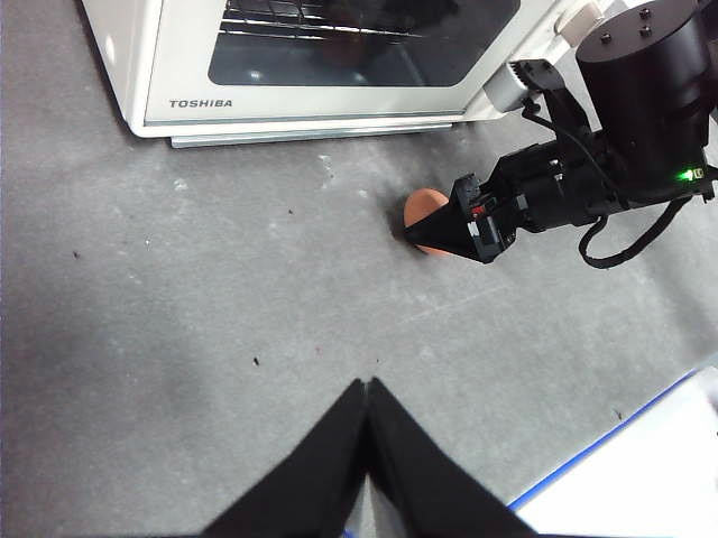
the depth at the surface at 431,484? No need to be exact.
7 centimetres.
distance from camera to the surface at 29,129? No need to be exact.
33 centimetres.
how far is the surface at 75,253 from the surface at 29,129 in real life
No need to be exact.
9 centimetres.
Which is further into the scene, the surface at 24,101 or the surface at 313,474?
The surface at 24,101.
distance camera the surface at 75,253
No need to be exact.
31 centimetres.
